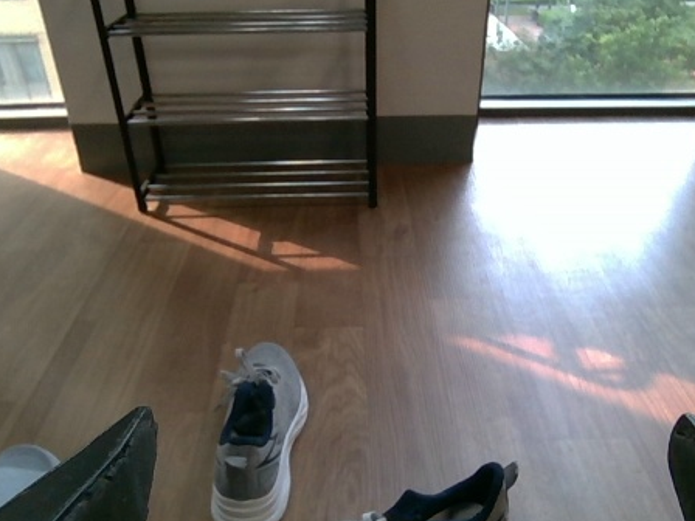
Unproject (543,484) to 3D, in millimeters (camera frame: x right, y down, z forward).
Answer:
(222, 254, 679)

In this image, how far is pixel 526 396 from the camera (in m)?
0.799

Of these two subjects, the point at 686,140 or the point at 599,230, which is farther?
the point at 686,140

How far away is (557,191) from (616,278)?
1.148ft

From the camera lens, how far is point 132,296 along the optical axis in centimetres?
101.3

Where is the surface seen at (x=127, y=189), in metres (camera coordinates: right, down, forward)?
(-0.481, -0.154, 1.375)

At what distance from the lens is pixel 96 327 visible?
94.3 cm

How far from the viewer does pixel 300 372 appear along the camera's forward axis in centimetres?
84.6

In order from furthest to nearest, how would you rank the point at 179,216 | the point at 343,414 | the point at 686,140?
the point at 686,140, the point at 179,216, the point at 343,414

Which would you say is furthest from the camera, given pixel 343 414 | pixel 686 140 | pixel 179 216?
pixel 686 140

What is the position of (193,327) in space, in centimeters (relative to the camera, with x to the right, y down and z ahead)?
(-23.4, 10.3, 93.9)

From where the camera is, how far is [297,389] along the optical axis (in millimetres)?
729

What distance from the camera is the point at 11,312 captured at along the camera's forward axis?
3.227 ft

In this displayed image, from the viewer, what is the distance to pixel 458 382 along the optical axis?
0.825 metres

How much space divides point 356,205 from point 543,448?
703 mm

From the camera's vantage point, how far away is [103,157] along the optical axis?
1440 mm

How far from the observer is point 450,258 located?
1.110 m

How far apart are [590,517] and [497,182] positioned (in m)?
0.876

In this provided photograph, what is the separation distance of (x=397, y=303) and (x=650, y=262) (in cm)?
47.4

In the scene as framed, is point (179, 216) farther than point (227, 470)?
Yes

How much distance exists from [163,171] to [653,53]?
134.5 centimetres

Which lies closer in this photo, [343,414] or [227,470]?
[227,470]

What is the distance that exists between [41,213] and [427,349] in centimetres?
87.3
